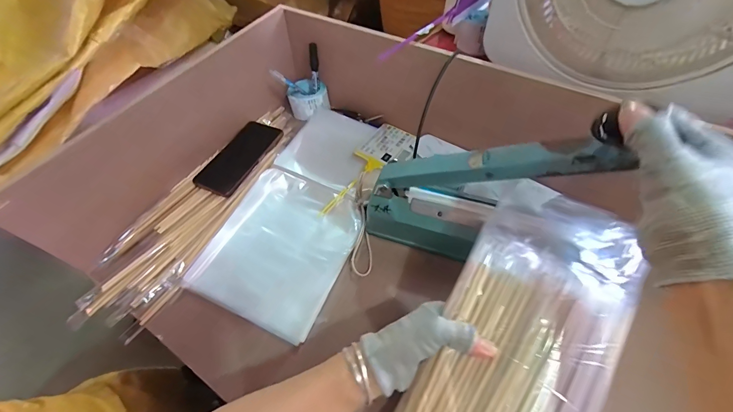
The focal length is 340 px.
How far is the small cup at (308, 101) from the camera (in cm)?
67.1
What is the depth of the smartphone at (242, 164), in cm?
59.2
